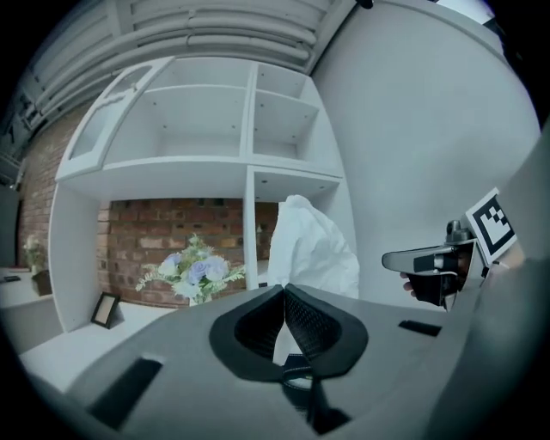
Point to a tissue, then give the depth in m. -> <310, 252>, 0.102 meters
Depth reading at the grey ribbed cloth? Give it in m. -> I don't see any grey ribbed cloth in this image.
